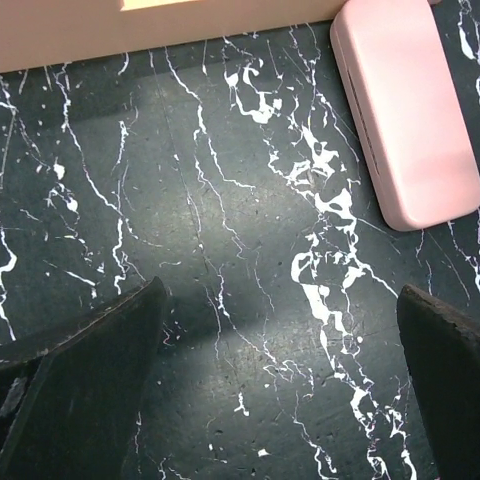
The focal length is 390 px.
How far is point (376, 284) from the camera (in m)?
0.281
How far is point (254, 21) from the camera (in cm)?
25.8
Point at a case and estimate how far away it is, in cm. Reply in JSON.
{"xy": [406, 109], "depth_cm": 26.1}
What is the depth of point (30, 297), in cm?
22.6
